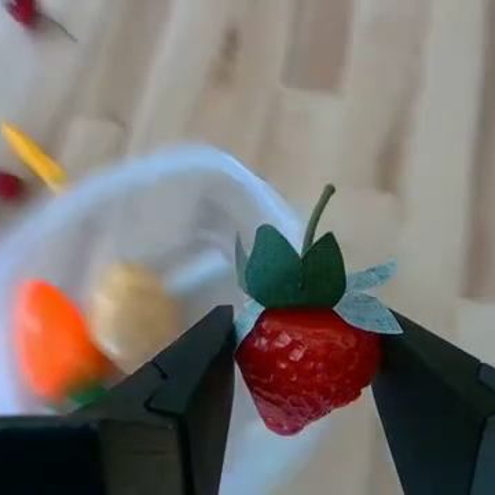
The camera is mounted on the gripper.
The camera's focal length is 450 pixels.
- Which way would a fan aimed from the tan potato located at (135, 329) at the red strawberry located at (307, 356) push the air, right or left as seen by the camera?
= right
- In a horizontally flipped, selfie-style version of this photo, is the tan potato located at (135, 329) on the left or right?
= right
- Does the red strawberry located at (307, 356) fail to be farther from the lens than the tan potato located at (135, 329)?
= yes
